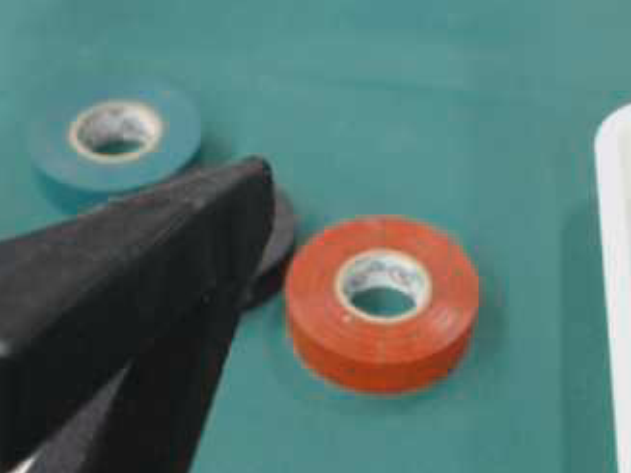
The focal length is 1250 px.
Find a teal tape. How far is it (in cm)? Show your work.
Pixel: (105, 136)
Edges: (29, 138), (201, 138)
Size in the image = 201 - 29 = 172 px
Actual size ≈ 6.8 cm
Distance = focal length * actual size / size in the image = 1250 * 6.8 / 172 = 49.4 cm
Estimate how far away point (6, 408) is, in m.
0.087
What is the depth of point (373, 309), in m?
0.479
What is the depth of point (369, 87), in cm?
57.8
